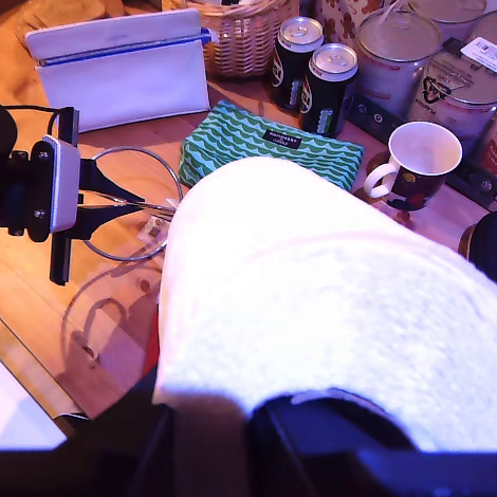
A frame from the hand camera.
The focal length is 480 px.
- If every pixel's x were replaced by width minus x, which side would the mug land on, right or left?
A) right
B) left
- B
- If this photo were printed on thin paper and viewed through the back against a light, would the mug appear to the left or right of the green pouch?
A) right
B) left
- B
